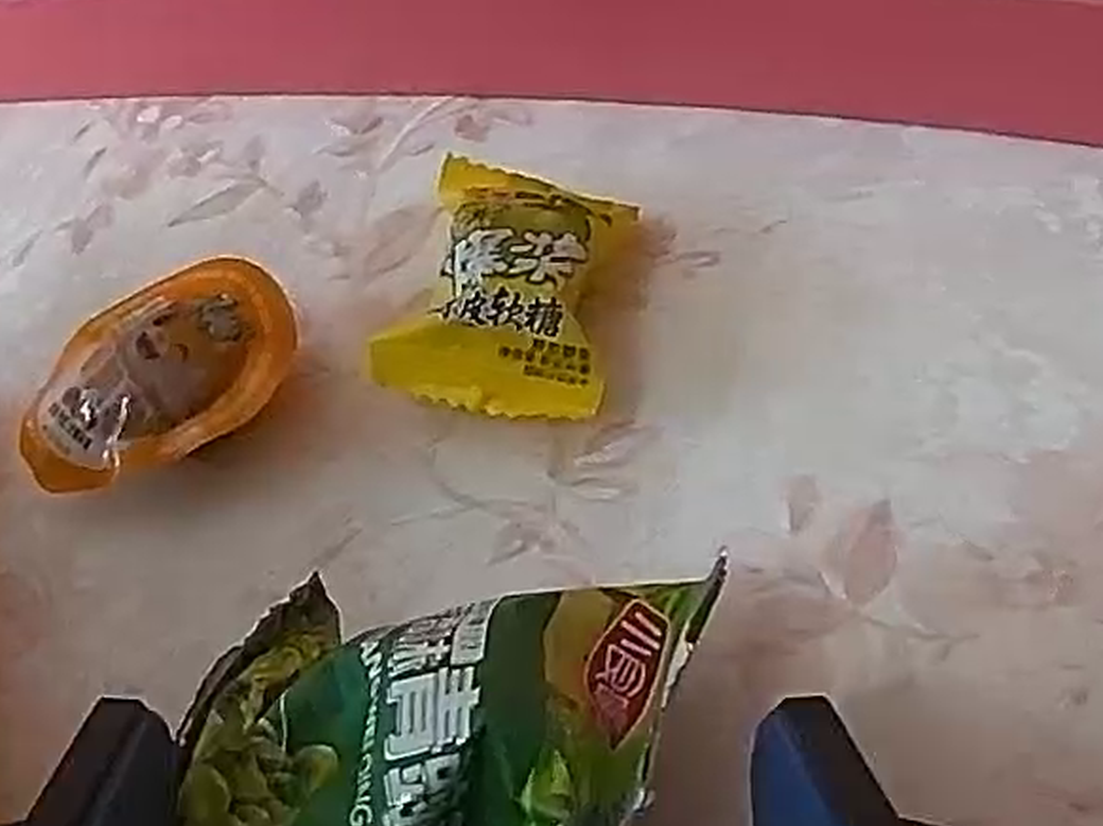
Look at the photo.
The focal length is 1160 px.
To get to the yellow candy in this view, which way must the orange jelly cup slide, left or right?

right

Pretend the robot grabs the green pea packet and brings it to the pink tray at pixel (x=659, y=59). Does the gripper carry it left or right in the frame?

right

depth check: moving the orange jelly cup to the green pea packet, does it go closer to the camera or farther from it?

closer

